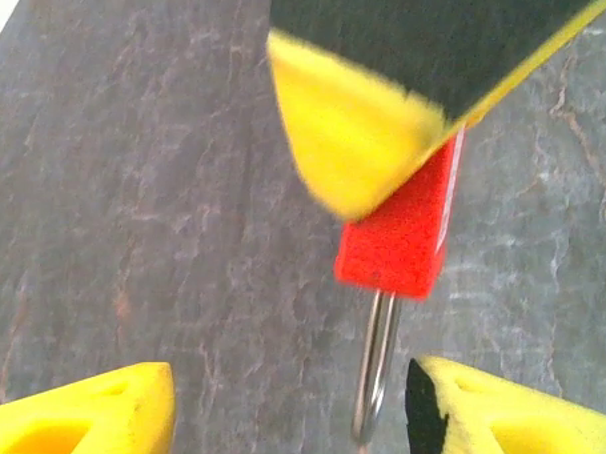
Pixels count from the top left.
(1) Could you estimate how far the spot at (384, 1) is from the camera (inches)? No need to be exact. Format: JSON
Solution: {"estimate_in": 3}
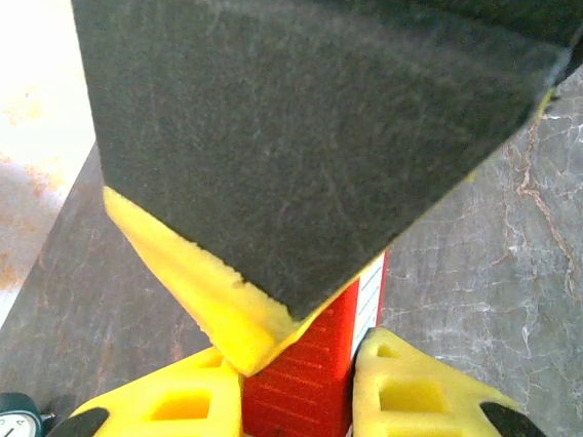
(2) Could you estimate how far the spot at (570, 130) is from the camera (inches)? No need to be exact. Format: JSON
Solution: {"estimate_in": 9}
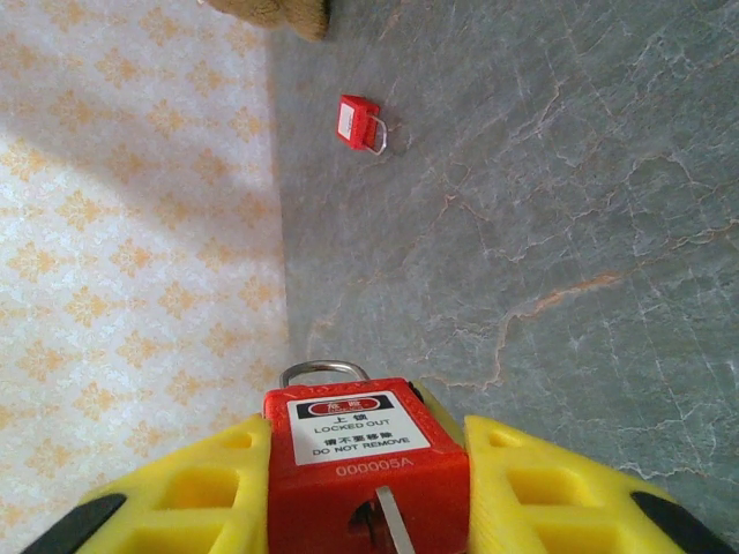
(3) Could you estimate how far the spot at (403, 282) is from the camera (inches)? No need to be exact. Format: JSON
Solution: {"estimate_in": 15}
